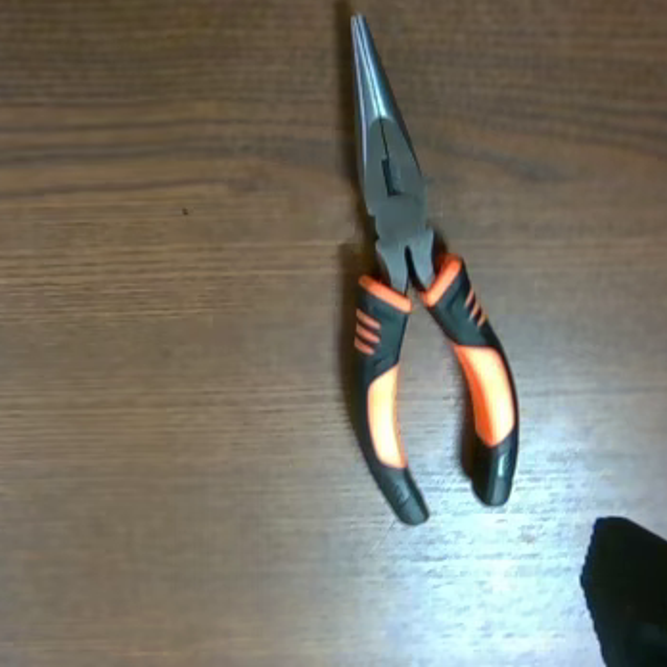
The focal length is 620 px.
Question: The orange-handled pliers: nearer than 200 mm to the end effector's fingertips? Write 1 for yes and 0 for no.
Answer: 1

